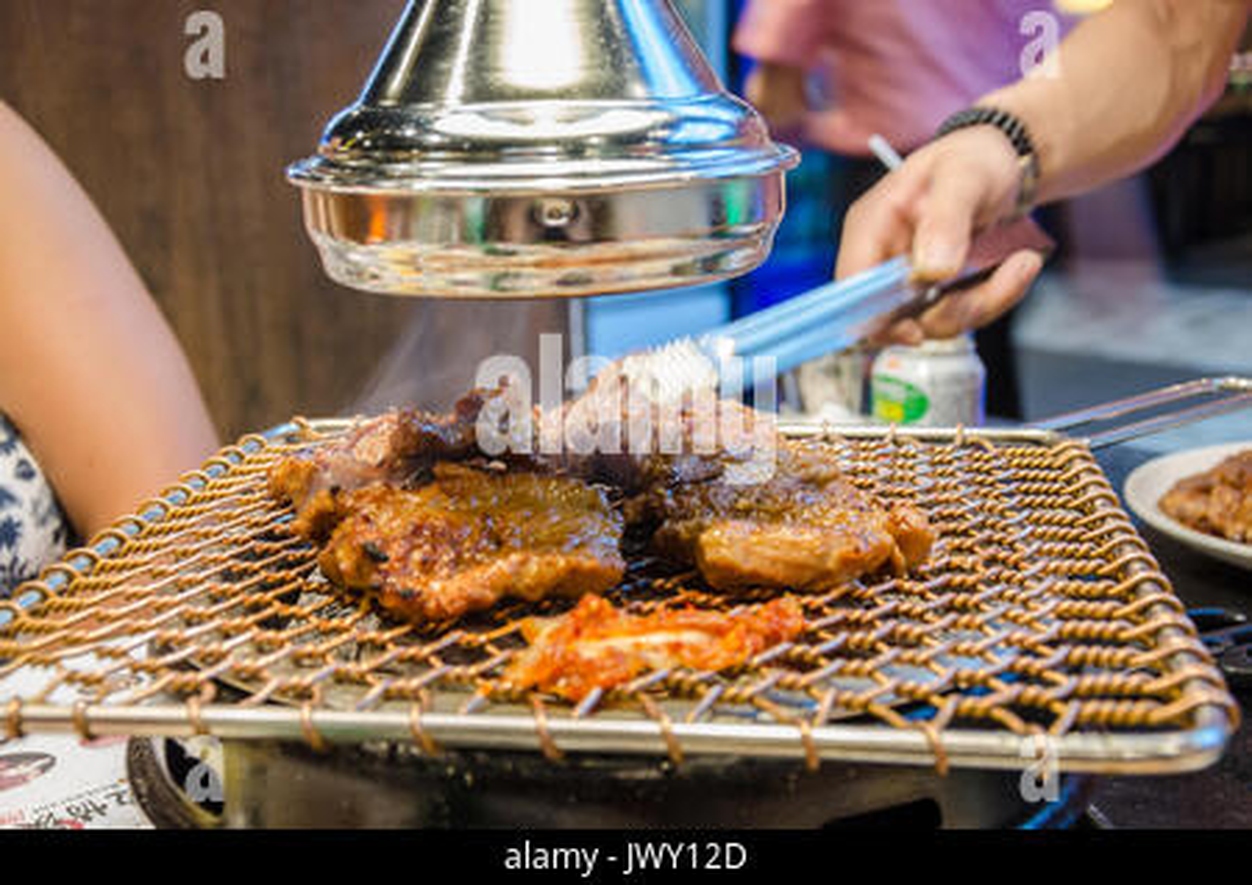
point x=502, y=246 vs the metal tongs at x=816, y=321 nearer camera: Point x=502, y=246
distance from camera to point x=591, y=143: 48.3 centimetres
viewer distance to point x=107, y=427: 80.1 centimetres
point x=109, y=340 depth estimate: 80.7 centimetres
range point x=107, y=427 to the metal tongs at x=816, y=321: 34.2 centimetres
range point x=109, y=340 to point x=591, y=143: 40.1 centimetres
